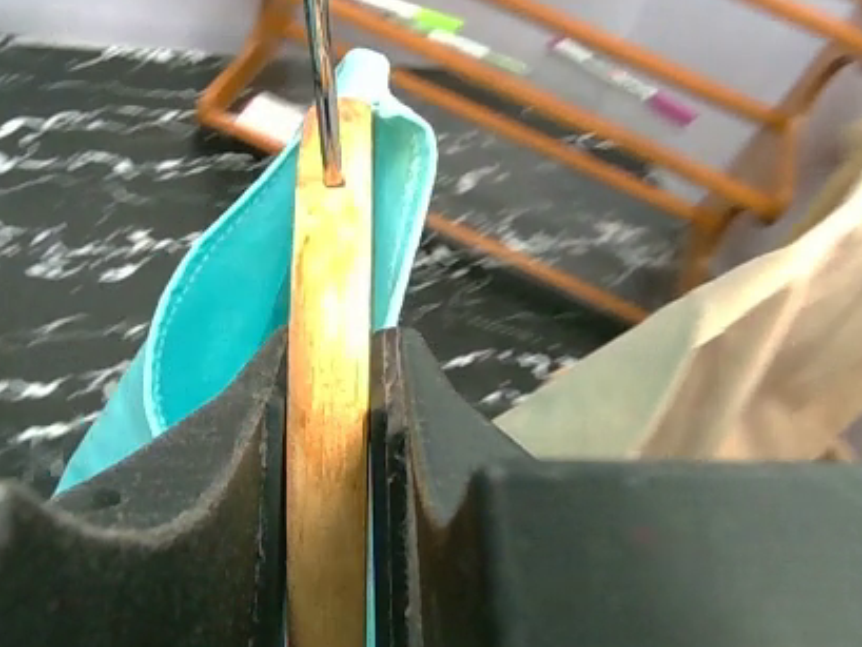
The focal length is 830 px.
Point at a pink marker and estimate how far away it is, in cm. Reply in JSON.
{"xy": [671, 108], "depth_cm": 71.2}
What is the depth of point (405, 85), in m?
0.869
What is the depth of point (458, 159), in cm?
84.5
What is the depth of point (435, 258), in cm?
74.9
